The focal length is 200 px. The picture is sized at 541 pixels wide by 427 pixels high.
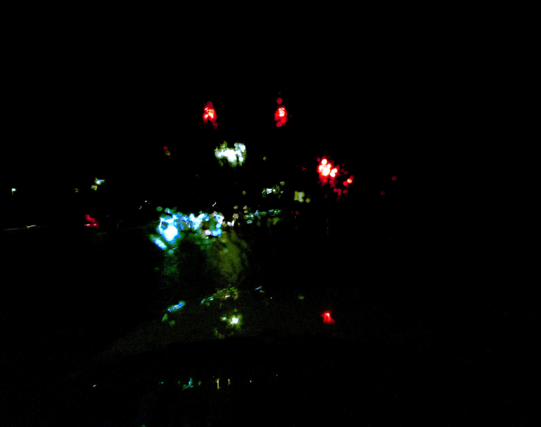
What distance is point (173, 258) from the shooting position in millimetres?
7008

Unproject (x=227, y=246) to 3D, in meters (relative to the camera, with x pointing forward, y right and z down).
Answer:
(9.44, -2.18, 1.56)

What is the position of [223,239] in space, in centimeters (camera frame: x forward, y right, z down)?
(1189, -296, 155)

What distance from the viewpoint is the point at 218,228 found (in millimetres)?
19943

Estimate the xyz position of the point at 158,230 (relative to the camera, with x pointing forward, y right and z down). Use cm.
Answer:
(2467, -1407, 223)

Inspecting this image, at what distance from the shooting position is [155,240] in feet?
37.8

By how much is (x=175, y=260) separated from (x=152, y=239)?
7.62 metres

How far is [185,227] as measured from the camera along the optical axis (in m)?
18.9

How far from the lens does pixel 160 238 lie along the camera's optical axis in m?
12.6

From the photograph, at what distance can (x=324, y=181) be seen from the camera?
28.5m

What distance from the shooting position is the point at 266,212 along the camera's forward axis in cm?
7085

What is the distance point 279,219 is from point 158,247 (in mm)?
62134

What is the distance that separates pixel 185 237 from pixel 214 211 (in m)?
3.55

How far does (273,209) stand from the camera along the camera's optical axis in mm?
70759

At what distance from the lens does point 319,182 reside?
9779 millimetres

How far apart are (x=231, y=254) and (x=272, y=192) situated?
209ft

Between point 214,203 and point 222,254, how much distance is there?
43.1 ft
